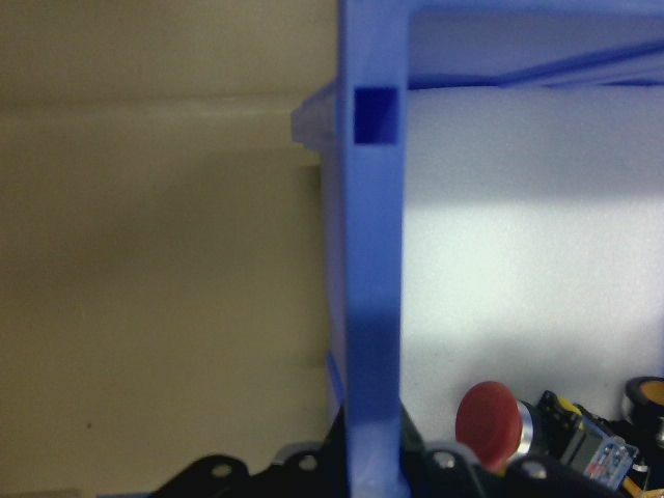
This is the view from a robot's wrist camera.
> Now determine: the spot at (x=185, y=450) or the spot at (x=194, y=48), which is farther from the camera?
the spot at (x=185, y=450)
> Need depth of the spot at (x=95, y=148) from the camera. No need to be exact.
9 in
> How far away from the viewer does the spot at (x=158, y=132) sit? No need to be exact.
9 in
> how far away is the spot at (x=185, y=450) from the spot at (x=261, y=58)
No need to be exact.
9 in
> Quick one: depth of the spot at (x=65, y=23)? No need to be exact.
9 in
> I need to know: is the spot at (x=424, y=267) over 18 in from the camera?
no
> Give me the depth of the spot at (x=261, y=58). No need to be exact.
9 in
